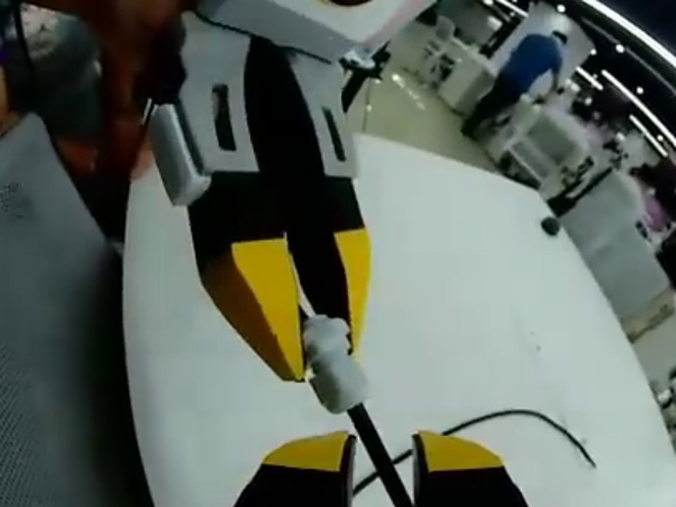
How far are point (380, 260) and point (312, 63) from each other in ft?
1.207

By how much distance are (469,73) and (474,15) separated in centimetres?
235.0

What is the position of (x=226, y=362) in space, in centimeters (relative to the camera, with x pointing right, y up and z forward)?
(-10.5, -9.9, 30.1)

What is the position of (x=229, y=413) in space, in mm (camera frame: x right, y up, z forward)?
(-97, -138, 272)

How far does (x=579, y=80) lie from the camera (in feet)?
14.246

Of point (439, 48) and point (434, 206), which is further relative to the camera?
point (439, 48)

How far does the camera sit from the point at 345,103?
76.1 cm

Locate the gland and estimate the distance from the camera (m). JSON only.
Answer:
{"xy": [332, 366], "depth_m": 0.107}

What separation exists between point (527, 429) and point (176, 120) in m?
0.532

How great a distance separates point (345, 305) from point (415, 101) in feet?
12.362

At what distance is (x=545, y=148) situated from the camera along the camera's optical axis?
2313 millimetres

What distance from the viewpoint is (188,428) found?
24.7cm

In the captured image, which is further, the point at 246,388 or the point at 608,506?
the point at 608,506

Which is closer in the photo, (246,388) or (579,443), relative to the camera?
(246,388)

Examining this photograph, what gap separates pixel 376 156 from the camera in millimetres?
663

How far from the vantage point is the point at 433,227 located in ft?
1.961

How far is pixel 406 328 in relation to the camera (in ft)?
1.398

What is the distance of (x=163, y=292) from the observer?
0.312 meters
